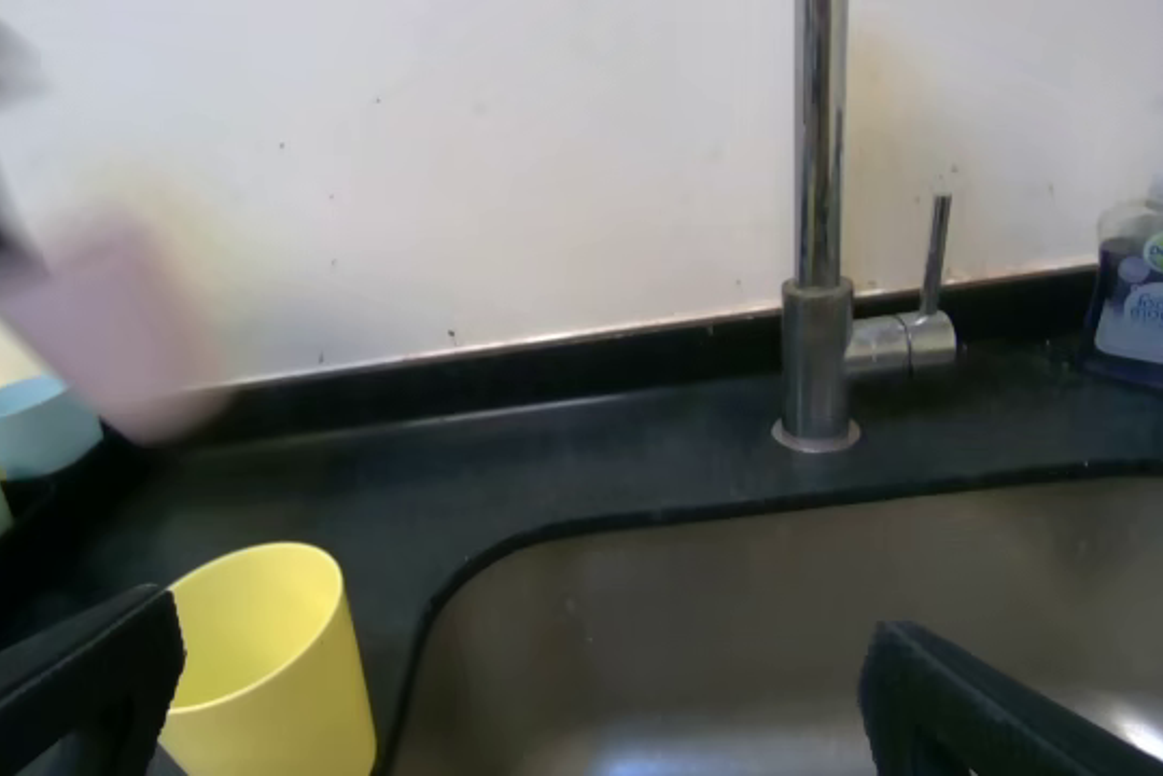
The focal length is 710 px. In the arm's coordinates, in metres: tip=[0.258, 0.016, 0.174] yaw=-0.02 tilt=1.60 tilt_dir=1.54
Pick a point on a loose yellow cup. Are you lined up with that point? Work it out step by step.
Loose yellow cup: pixel (265, 645)
Where the gripper would land if lowered straight down: below the image
Offset right in the image ≈ -0.127 m
Offset up in the image ≈ 0.126 m
Image right, in the arm's axes = (cos(yaw), sin(yaw)) = (cos(-0.02), sin(-0.02)) = (1.000, -0.020)
Image up, in the arm's axes = (-sin(yaw), cos(yaw)) = (0.020, 1.000)
Move = offset right × image right + offset up × image up = -0.127 × (1.000, -0.020) + 0.126 × (0.020, 1.000) = (-0.124, 0.129) m
Target = tip + move = (0.258, 0.016) + (-0.124, 0.129) = (0.134, 0.145) m
Length of the move = √((-0.124)² + 0.129²) = 0.179 m
Lined up (within 0.02 m)? 0.179 ≥ 0.02, so no
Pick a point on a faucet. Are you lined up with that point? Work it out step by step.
Faucet: pixel (819, 216)
Where the gripper would land if lowered straight down: below the image
Offset right in the image ≈ 0.140 m
Offset up in the image ≈ 0.285 m
Image right, in the arm's axes = (cos(yaw), sin(yaw)) = (cos(-0.02), sin(-0.02)) = (1.000, -0.020)
Image up, in the arm's axes = (-sin(yaw), cos(yaw)) = (0.020, 1.000)
Move = offset right × image right + offset up × image up = 0.140 × (1.000, -0.020) + 0.285 × (0.020, 1.000) = (0.146, 0.282) m
Target = tip + move = (0.258, 0.016) + (0.146, 0.282) = (0.404, 0.298) m
Length of the move = √(0.146² + 0.282²) = 0.318 m
Lined up (within 0.02 m)? 0.318 ≥ 0.02, so no
